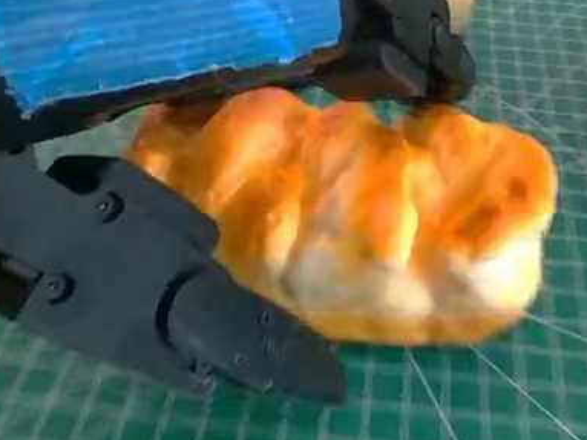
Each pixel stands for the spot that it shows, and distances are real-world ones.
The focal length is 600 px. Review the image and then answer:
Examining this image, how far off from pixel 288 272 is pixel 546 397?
0.07 m

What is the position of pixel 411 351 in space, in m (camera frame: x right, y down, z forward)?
(0.030, 0.034, 0.156)

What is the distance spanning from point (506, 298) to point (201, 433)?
0.251 feet

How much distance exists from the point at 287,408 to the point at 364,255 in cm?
4.7

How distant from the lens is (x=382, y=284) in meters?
0.13

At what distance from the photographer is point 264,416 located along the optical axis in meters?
0.15

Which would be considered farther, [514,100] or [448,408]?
[514,100]

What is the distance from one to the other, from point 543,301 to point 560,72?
105mm

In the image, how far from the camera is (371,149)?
0.442 ft

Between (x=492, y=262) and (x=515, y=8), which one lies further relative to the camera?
(x=515, y=8)

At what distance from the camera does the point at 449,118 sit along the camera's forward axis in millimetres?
138

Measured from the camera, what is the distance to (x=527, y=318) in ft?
0.52

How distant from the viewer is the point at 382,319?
132 mm

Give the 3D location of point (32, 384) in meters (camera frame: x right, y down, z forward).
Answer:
(-0.063, 0.040, 0.156)

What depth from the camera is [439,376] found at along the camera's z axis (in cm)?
15.1

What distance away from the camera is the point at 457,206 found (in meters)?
0.13
